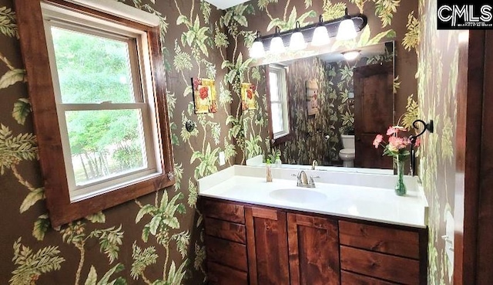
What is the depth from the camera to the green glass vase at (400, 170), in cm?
170.2
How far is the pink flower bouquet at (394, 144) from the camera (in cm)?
166.3
